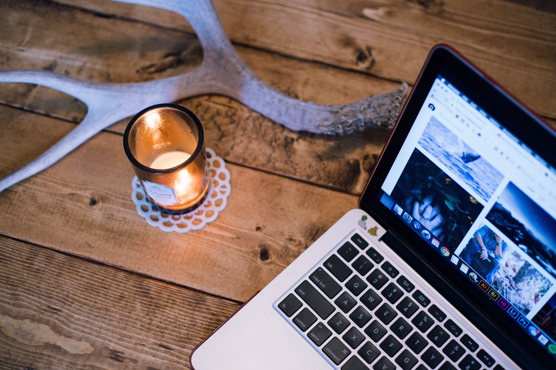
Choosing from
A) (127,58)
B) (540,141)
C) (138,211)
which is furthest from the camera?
(127,58)

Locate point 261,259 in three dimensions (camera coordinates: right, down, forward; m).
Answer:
(-0.03, 0.12, 0.58)

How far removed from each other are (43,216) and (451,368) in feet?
2.09

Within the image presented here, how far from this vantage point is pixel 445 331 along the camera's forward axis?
0.48 m

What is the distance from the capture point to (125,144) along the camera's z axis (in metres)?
0.50

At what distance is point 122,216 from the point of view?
601 millimetres

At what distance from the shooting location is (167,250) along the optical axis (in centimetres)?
58

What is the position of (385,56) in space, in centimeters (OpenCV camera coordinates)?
(21, -26, 74)

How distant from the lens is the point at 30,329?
1.71 feet

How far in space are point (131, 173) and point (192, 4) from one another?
0.97 feet

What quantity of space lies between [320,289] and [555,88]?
612mm

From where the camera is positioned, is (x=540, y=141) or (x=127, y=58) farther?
(x=127, y=58)

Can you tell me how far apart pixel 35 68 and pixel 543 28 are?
1004 mm

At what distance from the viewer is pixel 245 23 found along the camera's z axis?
0.76m

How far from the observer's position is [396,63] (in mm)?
733

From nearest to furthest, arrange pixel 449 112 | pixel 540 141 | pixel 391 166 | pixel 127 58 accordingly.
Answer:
pixel 540 141 → pixel 449 112 → pixel 391 166 → pixel 127 58

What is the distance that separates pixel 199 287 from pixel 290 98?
1.15 feet

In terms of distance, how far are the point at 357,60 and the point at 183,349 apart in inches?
23.7

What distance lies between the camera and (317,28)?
29.8 inches

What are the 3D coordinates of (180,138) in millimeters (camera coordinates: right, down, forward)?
(-153, -74, 583)

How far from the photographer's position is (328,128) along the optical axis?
62 cm

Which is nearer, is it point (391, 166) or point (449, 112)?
point (449, 112)

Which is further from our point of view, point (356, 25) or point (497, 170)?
point (356, 25)
